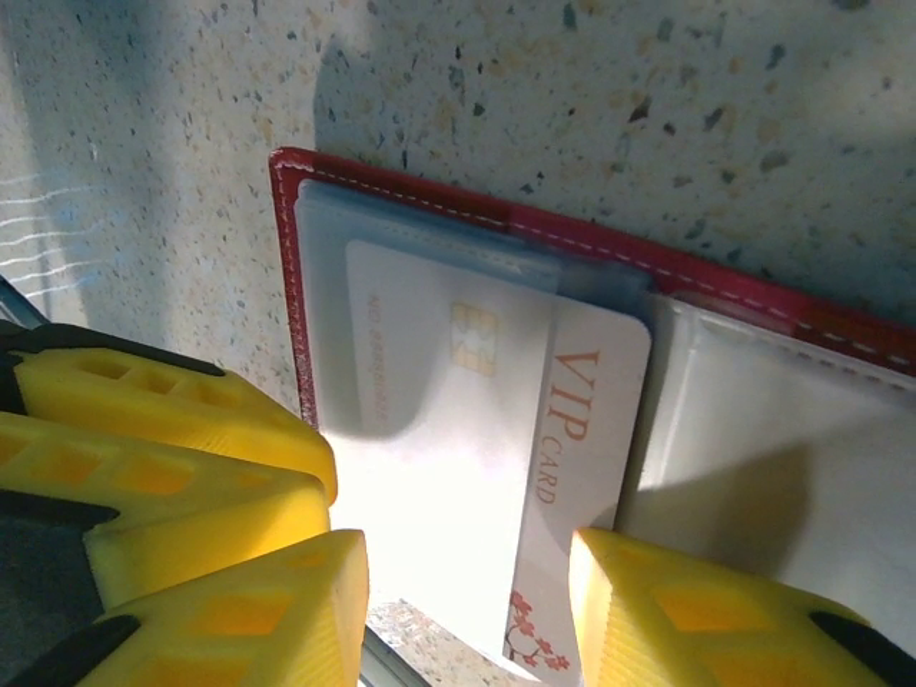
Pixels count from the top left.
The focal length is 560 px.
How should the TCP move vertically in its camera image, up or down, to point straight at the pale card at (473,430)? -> up
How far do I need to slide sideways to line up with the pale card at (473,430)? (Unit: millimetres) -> 1 mm to the right
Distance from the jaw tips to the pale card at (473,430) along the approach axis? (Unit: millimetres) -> approx. 17 mm
